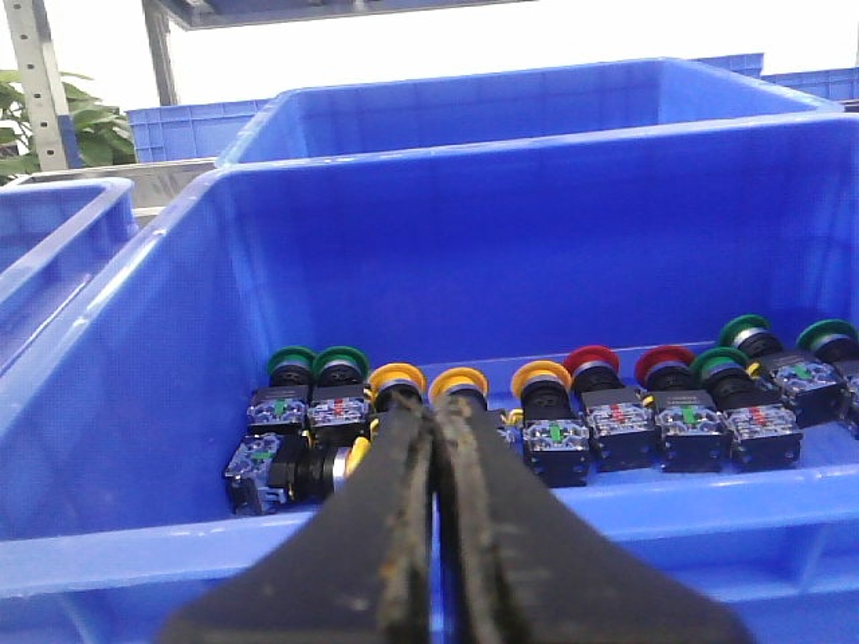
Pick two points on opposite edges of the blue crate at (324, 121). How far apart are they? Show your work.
True span ≈ 42.6 cm
Edges: (243, 129), (761, 83)
Apparent span = sqrt((761 - 243)^2 + (129 - 83)^2) = 520 px
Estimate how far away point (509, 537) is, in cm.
7.0
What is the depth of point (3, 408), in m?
0.196
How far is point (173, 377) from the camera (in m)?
0.308
